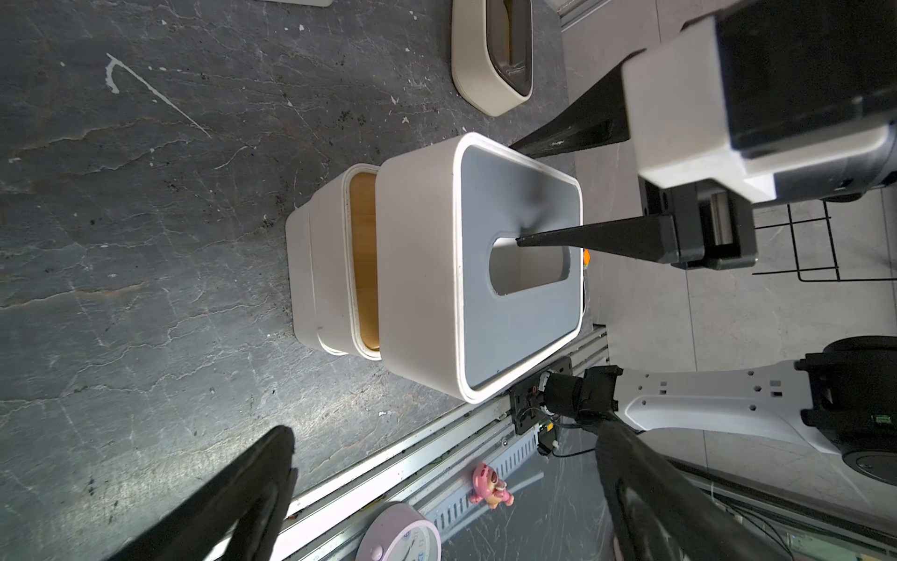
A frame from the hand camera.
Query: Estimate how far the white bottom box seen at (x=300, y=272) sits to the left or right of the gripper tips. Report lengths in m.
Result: left by 0.120
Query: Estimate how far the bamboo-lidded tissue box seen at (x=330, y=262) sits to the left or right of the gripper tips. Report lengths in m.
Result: left by 0.079
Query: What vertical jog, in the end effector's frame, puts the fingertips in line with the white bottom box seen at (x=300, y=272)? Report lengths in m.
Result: down by 0.030
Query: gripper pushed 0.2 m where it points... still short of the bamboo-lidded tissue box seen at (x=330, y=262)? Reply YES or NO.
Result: NO
